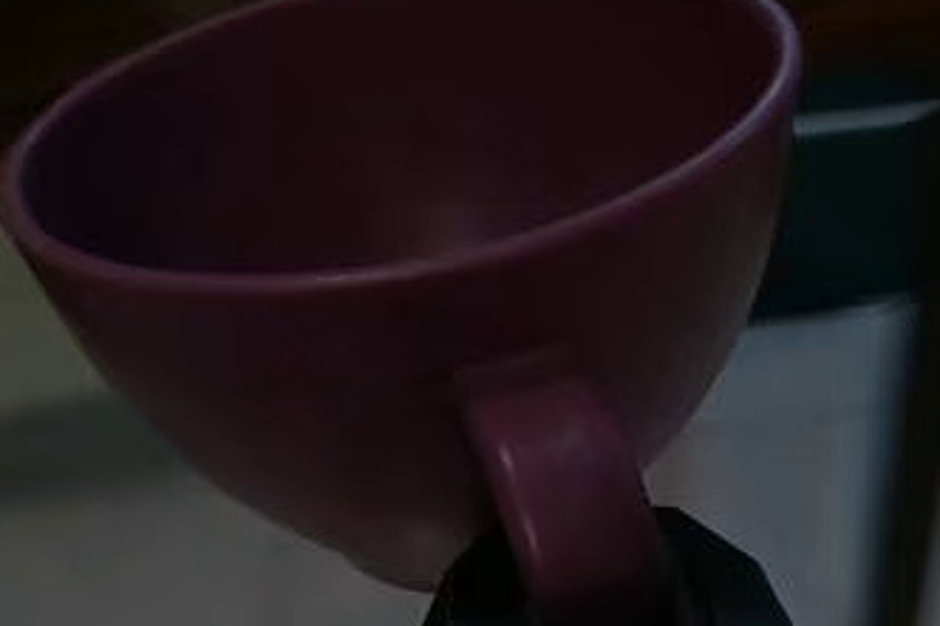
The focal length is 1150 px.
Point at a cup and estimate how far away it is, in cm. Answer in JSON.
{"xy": [406, 239], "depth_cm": 17.0}
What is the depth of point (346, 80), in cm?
16.5
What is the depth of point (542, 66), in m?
0.160
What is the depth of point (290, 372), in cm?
9.5
